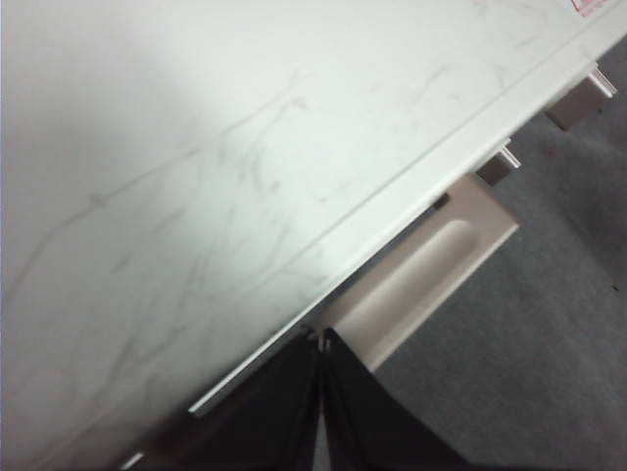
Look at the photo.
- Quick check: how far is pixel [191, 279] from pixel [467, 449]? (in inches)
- 11.0 in
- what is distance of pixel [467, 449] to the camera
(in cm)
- 31.7 cm
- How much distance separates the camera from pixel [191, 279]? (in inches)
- 4.6 in
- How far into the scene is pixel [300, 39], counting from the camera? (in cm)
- 14.8 cm
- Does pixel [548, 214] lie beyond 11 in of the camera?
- yes
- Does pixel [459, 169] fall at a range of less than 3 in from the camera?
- no
